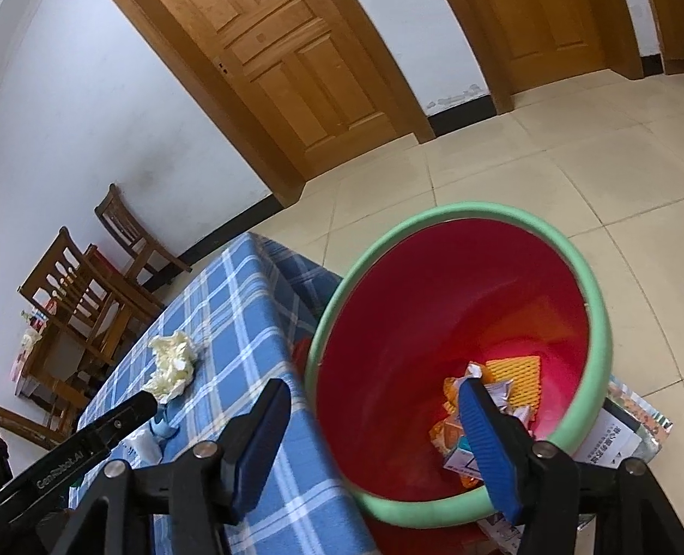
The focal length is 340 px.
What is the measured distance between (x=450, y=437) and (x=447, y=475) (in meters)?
0.051

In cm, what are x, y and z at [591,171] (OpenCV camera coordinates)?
(84.6, -38.7, 88.0)

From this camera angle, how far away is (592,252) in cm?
71.3

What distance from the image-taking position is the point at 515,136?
124.5cm

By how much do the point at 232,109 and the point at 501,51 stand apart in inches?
59.36

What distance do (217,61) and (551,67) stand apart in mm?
1904

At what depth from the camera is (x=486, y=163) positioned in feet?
4.023

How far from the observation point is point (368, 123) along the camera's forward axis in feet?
5.866

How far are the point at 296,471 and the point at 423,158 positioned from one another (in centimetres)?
157.7

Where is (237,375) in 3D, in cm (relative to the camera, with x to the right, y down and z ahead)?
(-9.1, 8.3, 26.9)

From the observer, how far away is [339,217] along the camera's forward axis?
1577mm

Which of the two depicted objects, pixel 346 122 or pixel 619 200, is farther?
pixel 346 122

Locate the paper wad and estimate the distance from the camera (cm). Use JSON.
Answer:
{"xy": [172, 367], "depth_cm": 29.2}

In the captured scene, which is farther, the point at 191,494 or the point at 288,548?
the point at 288,548

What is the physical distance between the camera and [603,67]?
4.035 feet

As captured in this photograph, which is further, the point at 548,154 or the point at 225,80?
the point at 225,80

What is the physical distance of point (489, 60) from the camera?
1253 mm

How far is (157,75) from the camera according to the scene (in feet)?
4.678
